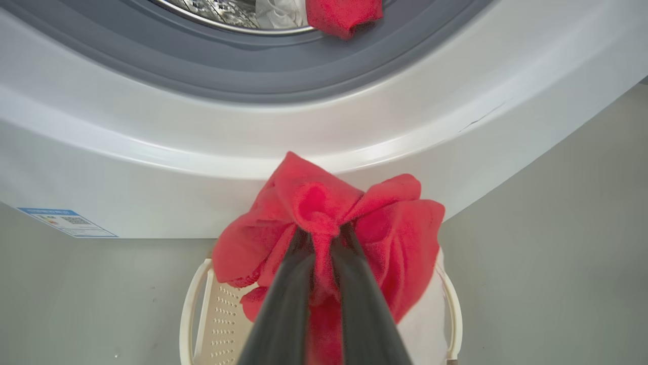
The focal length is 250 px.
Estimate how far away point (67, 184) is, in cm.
23.6
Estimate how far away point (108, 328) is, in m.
0.336
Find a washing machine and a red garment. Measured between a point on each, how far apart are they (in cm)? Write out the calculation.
Washing machine: pixel (163, 97), depth: about 17.8 cm
Red garment: pixel (334, 15), depth: about 18.2 cm
Offset in the image plane: about 14.1 cm
Depth offset = 18.2 - 17.8 = 0.4 cm
Straight-line distance = sqrt(offset in the image plane^2 + depth offset^2) = sqrt(14.1^2 + 0.4^2) = 14.1 cm
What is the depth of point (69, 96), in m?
0.167
